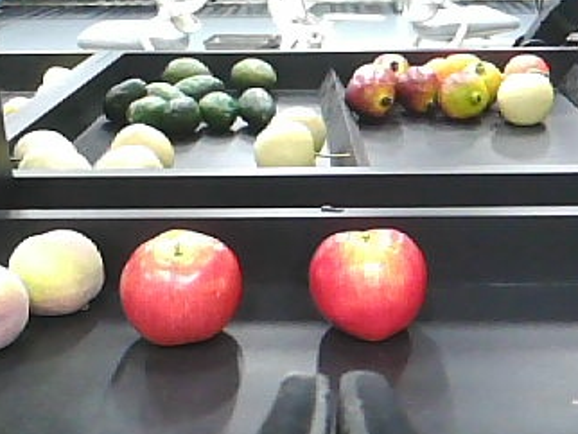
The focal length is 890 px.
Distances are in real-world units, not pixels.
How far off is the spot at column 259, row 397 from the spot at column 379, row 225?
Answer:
228 mm
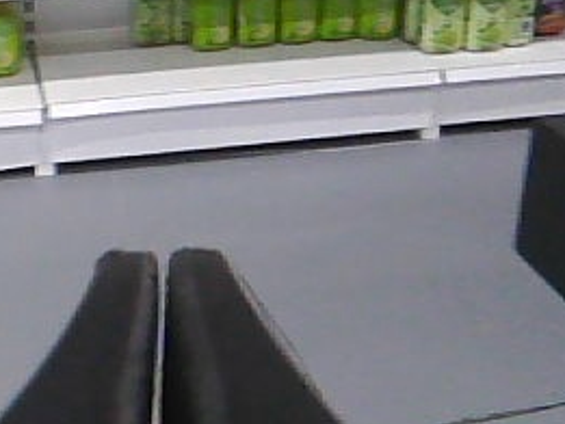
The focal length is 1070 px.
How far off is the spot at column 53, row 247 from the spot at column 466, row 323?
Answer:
765 mm
